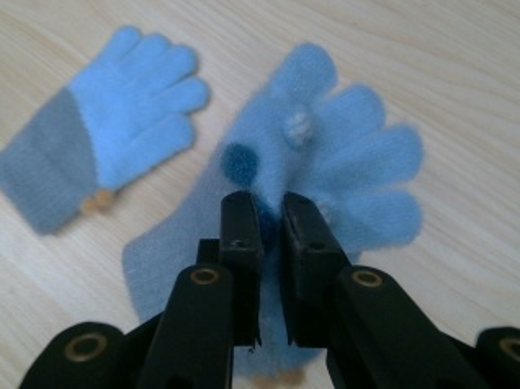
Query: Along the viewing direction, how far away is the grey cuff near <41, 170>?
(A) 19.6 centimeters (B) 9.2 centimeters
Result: (A)
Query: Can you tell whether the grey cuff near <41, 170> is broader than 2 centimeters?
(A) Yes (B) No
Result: (A)
